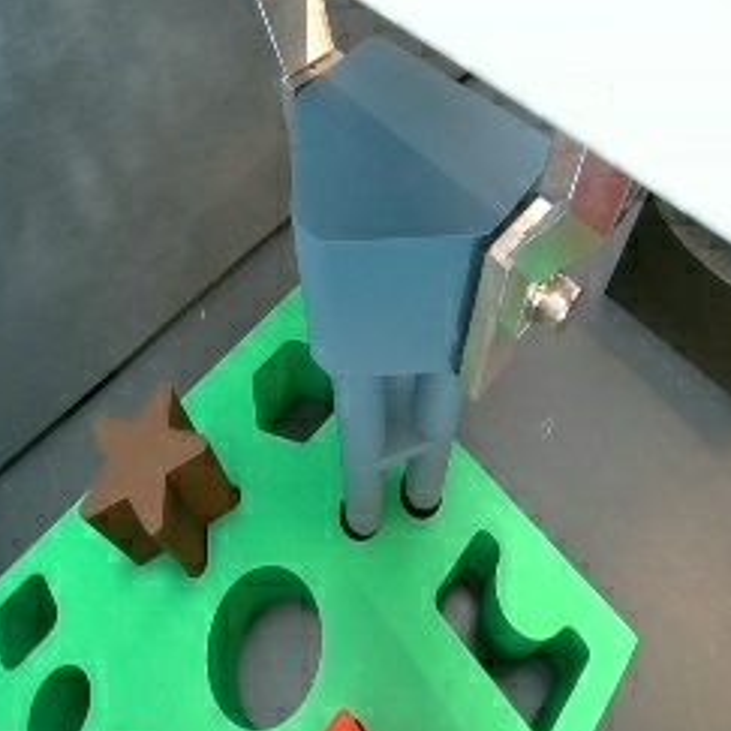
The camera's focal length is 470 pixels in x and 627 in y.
which of the spot at 40,329 and the spot at 311,97 does the camera see from farther away
Reply in plain English.
It's the spot at 40,329.

How far is the spot at 275,296 from where the picture was taken? Reply in plain English.
Roughly 36 cm.

Tell me the distance from the camera to the spot at 552,422. Reply in plain English.
31 cm from the camera.

Work out whether the spot at 443,579 or the spot at 524,440 is the more distant one. Reply in plain English.
Probably the spot at 524,440.

What's the camera's distance to the spot at 717,536? Reply in plain English.
The camera is 27 cm from the spot at 717,536.

Work out how far the spot at 717,536 is from the spot at 524,440. Reply in plain English.
They're about 11 cm apart.

